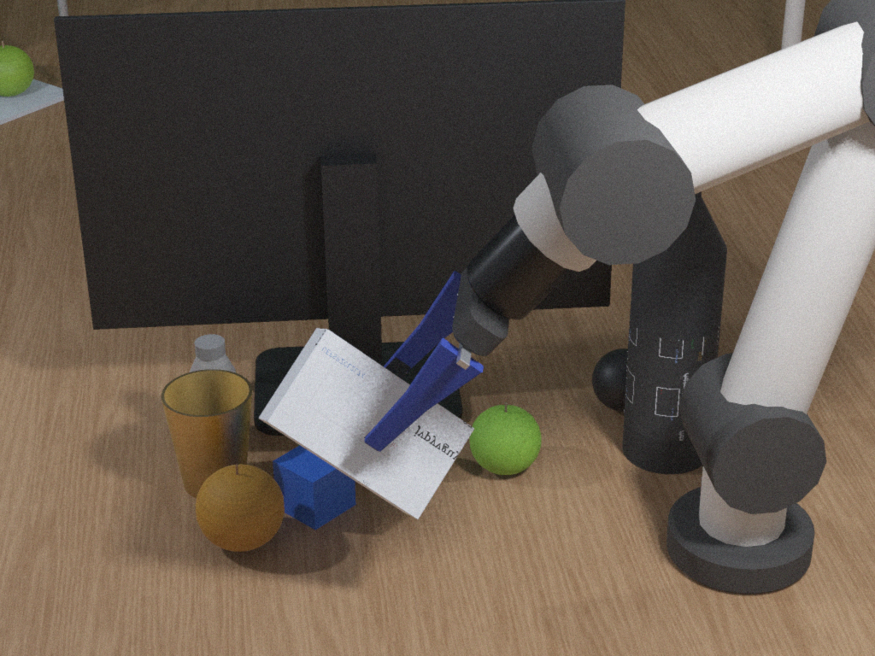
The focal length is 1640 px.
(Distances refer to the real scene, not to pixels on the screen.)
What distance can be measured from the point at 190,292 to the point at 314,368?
1.218 feet

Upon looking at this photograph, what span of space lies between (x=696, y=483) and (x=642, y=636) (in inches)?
9.57

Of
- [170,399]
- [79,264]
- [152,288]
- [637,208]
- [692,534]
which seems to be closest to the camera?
[637,208]

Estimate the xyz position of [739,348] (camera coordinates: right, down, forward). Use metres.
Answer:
(0.262, 0.018, 1.420)

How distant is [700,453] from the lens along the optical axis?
4.774 ft

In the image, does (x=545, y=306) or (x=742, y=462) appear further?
(x=545, y=306)

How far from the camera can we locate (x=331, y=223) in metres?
1.648

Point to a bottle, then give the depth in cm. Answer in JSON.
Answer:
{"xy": [672, 342], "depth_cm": 156.4}

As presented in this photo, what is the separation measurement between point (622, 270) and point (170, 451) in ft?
2.093

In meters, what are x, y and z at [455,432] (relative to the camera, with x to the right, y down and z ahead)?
(0.016, 0.090, 1.412)

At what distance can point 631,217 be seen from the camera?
3.962ft

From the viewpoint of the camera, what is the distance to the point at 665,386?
1590 mm

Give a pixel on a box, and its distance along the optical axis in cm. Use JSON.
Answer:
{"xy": [349, 408], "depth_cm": 138.3}

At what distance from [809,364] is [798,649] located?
0.808 ft

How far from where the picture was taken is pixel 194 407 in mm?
1624

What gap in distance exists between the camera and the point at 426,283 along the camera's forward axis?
1.720m

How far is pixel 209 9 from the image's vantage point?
289.5cm

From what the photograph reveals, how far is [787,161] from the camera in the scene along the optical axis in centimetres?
230.4
